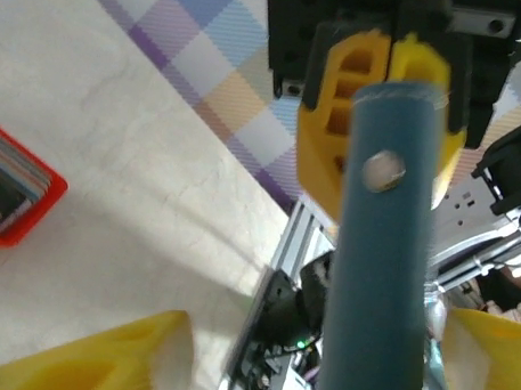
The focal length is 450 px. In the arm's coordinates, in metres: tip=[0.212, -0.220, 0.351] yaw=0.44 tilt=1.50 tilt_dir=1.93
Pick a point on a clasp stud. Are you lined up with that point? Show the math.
Clasp stud: at (383, 171)
Where the gripper would land, going straight down: below the picture
Offset right in the picture ≈ -0.020 m
Offset up in the picture ≈ 0.005 m
Picture right, in the arm's axes = (cos(yaw), sin(yaw)) = (cos(0.44), sin(0.44)) = (0.905, 0.426)
Picture up, in the arm's axes = (-sin(yaw), cos(yaw)) = (-0.426, 0.905)
Move = offset right × picture right + offset up × picture up = -0.020 × (0.905, 0.426) + 0.005 × (-0.426, 0.905) = (-0.020, -0.004) m
New position = tip + move = (0.212, -0.220) + (-0.020, -0.004) = (0.192, -0.224) m
Length of the move = √((-0.020)² + (-0.004)²) = 0.02040 m
Lined up (within 0.02 m)? 0.02040 ≥ 0.02, so no
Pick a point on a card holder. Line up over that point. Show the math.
Card holder: at (383, 266)
Where the gripper would land, going straight down: below the picture
Offset right in the picture ≈ -0.012 m
Offset up in the picture ≈ -0.007 m (as if seen from straight overhead; perspective puts the point's pixel above the landing spot)
Picture right, in the arm's axes = (cos(yaw), sin(yaw)) = (cos(0.44), sin(0.44)) = (0.905, 0.426)
Picture up, in the arm's axes = (-sin(yaw), cos(yaw)) = (-0.426, 0.905)
Move = offset right × picture right + offset up × picture up = -0.012 × (0.905, 0.426) + (-0.007) × (-0.426, 0.905) = (-0.008, -0.011) m
New position = tip + move = (0.212, -0.220) + (-0.008, -0.011) = (0.204, -0.231) m
Length of the move = √((-0.008)² + (-0.011)²) = 0.014 m
Lined up to begin with (within 0.02 m)? 0.014 < 0.02, so yes
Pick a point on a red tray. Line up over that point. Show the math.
Red tray: at (37, 209)
Where the gripper would land, going straight down: below the picture
Offset right in the picture ≈ -0.043 m
Offset up in the picture ≈ 0.252 m
Picture right, in the arm's axes = (cos(yaw), sin(yaw)) = (cos(0.44), sin(0.44)) = (0.905, 0.426)
Picture up, in the arm's axes = (-sin(yaw), cos(yaw)) = (-0.426, 0.905)
Move = offset right × picture right + offset up × picture up = -0.043 × (0.905, 0.426) + 0.252 × (-0.426, 0.905) = (-0.146, 0.210) m
New position = tip + move = (0.212, -0.220) + (-0.146, 0.210) = (0.066, -0.010) m
Length of the move = √((-0.146)² + 0.210²) = 0.256 m
Lined up to begin with (within 0.02 m)? 0.256 ≥ 0.02, so no
